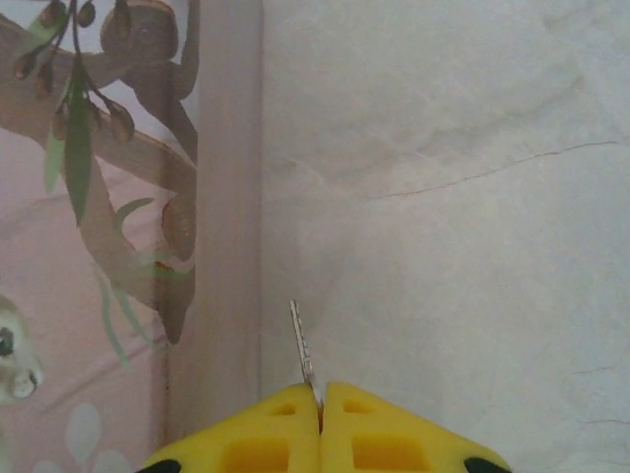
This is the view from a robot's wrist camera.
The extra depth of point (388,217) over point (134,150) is 8.0 centimeters.
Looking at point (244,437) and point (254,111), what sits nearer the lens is point (244,437).
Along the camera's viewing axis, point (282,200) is 15.9 centimeters out.
